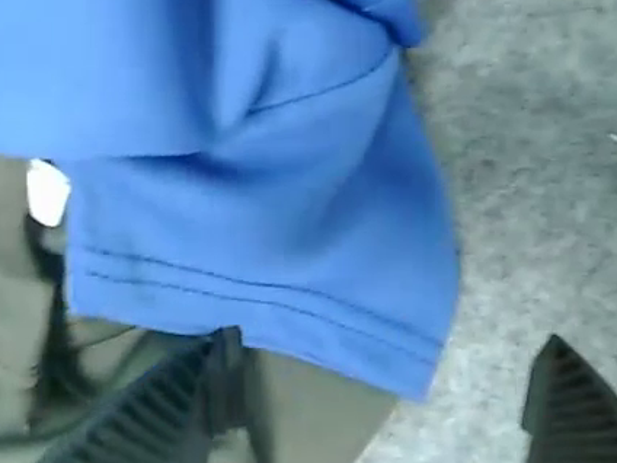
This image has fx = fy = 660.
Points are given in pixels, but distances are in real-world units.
Input: Based on this photo, what's the distance between the point at 412,307 and the point at 252,18?
Output: 9.0 cm
Input: camera distance: the point at 389,108 less than the point at 524,270?
Output: Yes
Input: does the camera sit more than 32 cm from the point at 412,307
Output: No
Input: need distance the point at 588,165 to the point at 9,136
Output: 14.4 cm
Input: In terms of distance to the camera, which is greater: the point at 588,165 or the point at 9,136?
Output: The point at 588,165
Input: The point at 60,287 — depth?
Output: 15.6 cm
Input: depth from camera for the point at 252,18
Output: 12.0 cm
Input: Give the 3D distance separating the point at 60,287 and the point at 389,108.
Output: 9.0 cm
